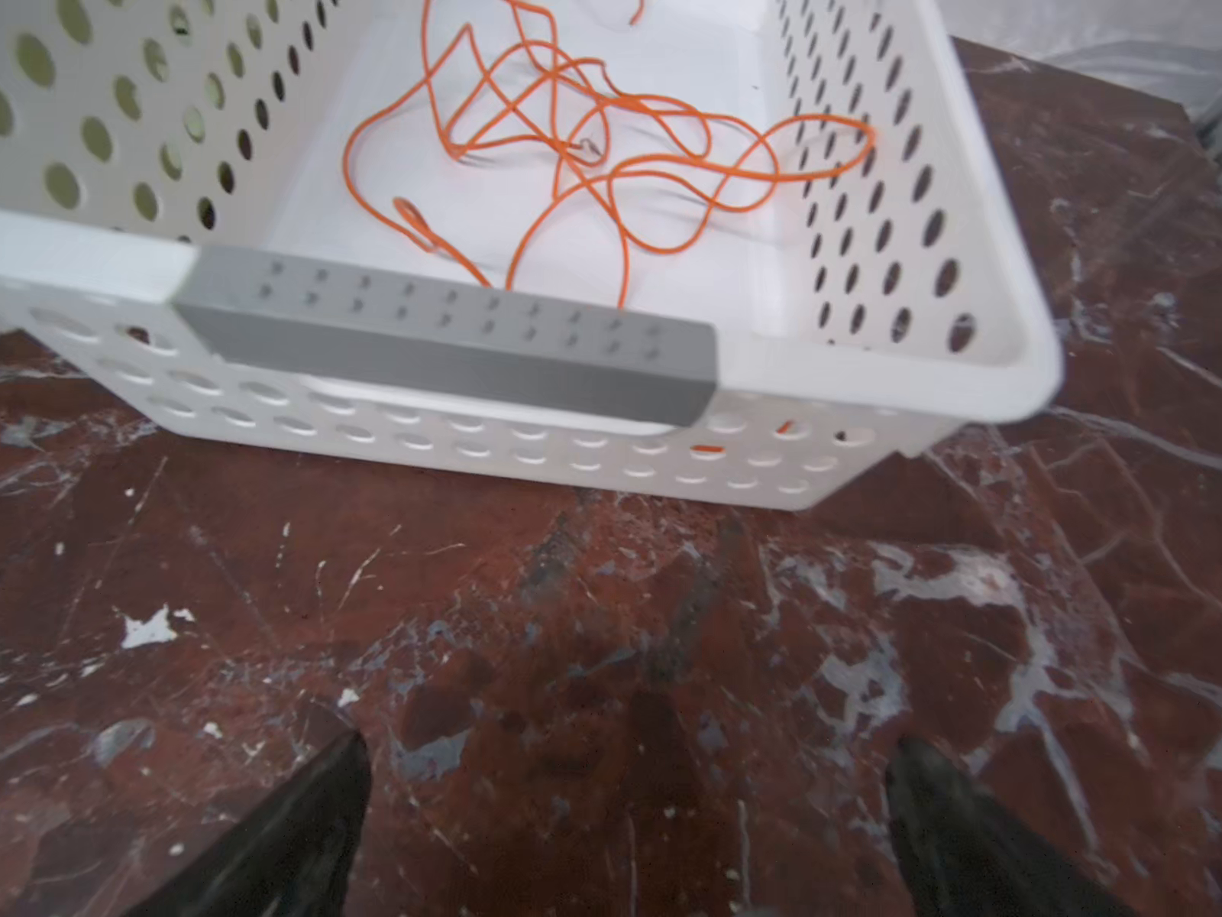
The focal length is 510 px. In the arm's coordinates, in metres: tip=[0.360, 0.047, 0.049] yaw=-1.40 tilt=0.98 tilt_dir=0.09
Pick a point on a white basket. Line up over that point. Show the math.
White basket: pixel (53, 90)
Going straight down, the gripper lands at: (606, 759)
Gap right in the image ≈ -0.125 m
Gap up in the image ≈ 0.110 m
Image right, in the arm's axes = (cos(yaw), sin(yaw)) = (cos(-1.40), sin(-1.40)) = (0.170, -0.985)
Image up, in the arm's axes = (-sin(yaw), cos(yaw)) = (0.985, 0.170)
Move = gap right * image right + gap up * image up = -0.125 * (0.170, -0.985) + 0.110 * (0.985, 0.170) = (0.087, 0.142) m
New position = tip + move = (0.360, 0.047) + (0.087, 0.142) = (0.447, 0.189) m
Distance to move = sqrt(0.087^2 + 0.142^2) = 0.167 m
Lined up before moving (within 0.02 m)? 0.167 >= 0.02, so no
